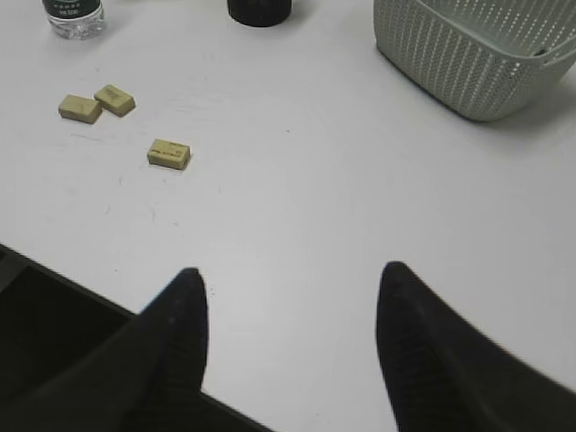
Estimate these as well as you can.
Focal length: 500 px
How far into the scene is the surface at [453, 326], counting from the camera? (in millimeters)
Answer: ~89 millimeters
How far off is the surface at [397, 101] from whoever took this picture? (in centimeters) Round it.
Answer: ~51 centimeters
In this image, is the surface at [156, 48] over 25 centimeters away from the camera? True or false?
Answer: true
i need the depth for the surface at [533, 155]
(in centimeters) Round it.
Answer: ~47 centimeters
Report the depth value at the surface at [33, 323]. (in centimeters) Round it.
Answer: ~113 centimeters
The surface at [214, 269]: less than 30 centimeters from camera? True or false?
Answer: false
